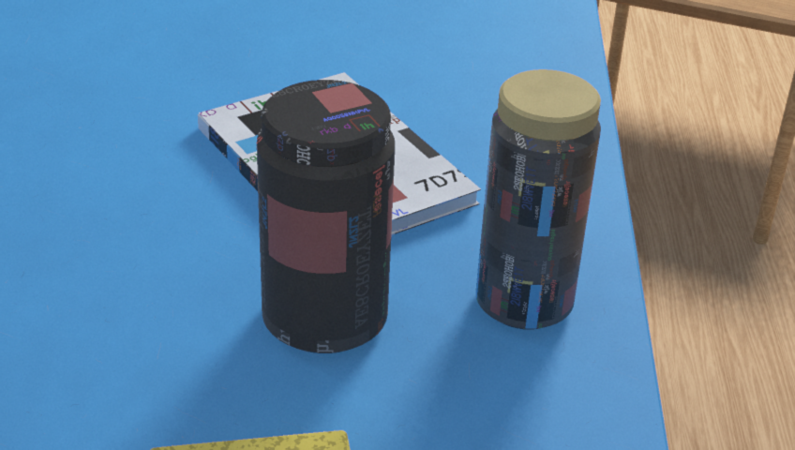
A string stretched from the spot at (274, 179) to the jar near (325, 214) would measure thirty-three millimetres.
When the spot at (647, 116) and the jar near (325, 214) are compared by distance to the camera, the closer is the jar near (325, 214).
Depth comparison of the spot at (194, 0) and the spot at (274, 179): the farther is the spot at (194, 0).
The distance separating the spot at (545, 241) and the spot at (647, 116) is roughly two thousand one hundred five millimetres.
The spot at (322, 297) sits seven hundred twenty-five millimetres from the camera.
The depth at the spot at (716, 318) is two thousand two hundred thirty-seven millimetres.
When the spot at (545, 241) and the spot at (782, 162) are compared by distance to the camera, the closer is the spot at (545, 241).
The actual distance between the spot at (782, 162) and the spot at (716, 318) is close to three hundred fourteen millimetres.
